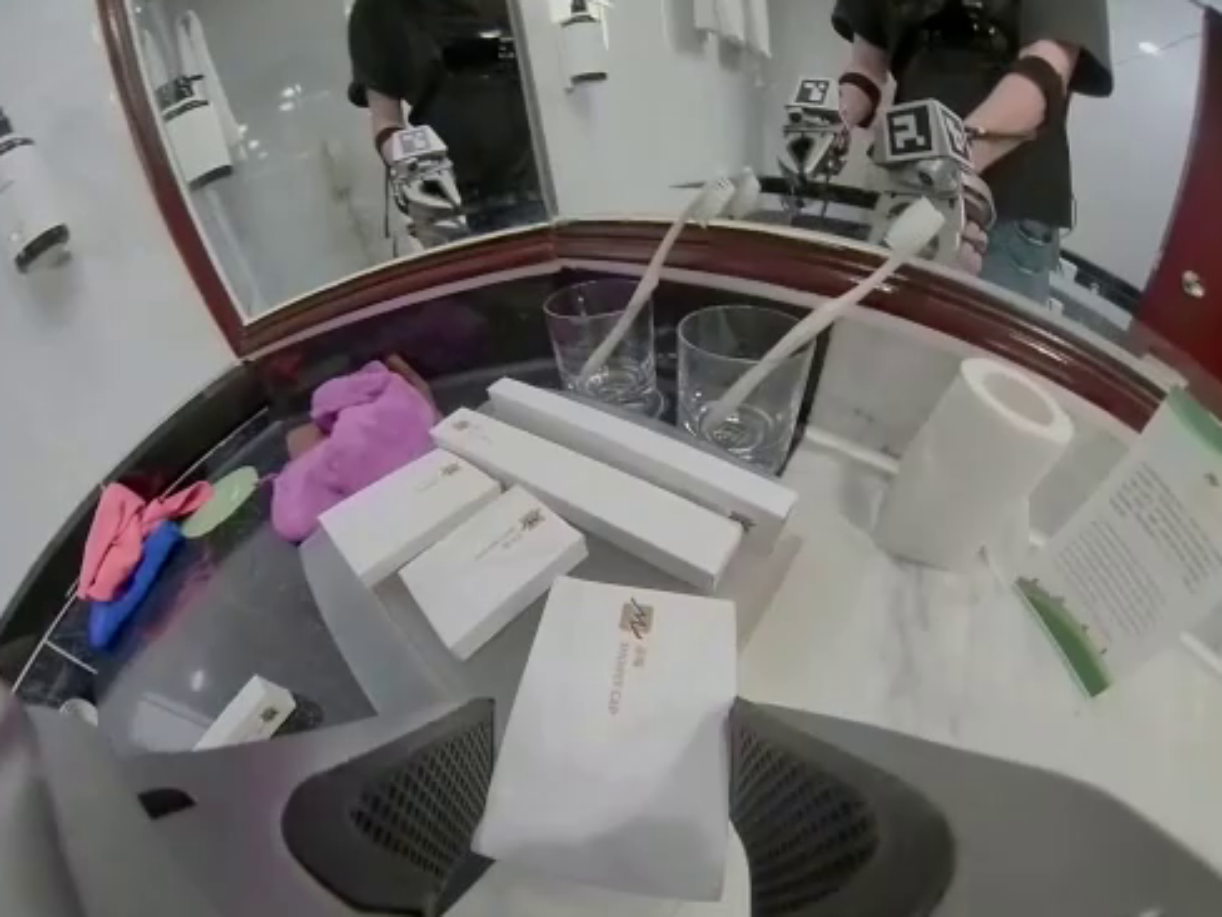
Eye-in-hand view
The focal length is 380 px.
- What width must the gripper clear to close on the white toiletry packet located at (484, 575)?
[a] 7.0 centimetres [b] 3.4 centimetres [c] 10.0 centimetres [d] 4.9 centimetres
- a
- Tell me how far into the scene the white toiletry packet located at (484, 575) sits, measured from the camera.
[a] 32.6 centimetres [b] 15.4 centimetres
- b
